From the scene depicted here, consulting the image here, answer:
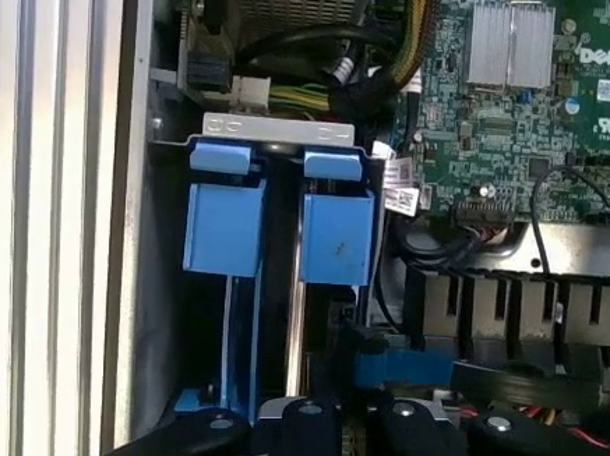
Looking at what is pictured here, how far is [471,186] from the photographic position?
303mm

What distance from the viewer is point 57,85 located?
315 millimetres

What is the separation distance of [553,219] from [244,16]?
0.201 meters

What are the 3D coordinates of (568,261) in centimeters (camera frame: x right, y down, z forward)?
(15.3, 1.9, 31.9)

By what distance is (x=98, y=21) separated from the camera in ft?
1.023

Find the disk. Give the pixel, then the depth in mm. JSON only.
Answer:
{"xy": [292, 332], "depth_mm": 174}

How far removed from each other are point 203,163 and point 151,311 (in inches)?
2.06

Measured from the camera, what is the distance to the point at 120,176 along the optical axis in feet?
0.487

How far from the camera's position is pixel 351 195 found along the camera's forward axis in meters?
0.166

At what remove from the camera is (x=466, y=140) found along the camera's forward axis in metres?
0.298

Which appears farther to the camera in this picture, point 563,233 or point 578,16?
point 563,233

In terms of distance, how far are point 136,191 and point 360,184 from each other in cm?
6.6

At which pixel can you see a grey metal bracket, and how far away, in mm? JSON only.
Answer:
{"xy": [277, 126], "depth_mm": 160}

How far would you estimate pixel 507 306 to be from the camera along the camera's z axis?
0.232m

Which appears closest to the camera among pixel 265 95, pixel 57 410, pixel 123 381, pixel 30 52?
pixel 123 381

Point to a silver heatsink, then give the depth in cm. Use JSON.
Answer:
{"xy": [510, 43], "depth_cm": 28.5}

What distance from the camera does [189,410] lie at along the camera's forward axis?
0.198 m

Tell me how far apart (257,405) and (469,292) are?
98 millimetres

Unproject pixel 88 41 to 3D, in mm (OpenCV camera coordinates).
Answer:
(-126, -109, 313)

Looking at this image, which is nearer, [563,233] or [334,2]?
[334,2]
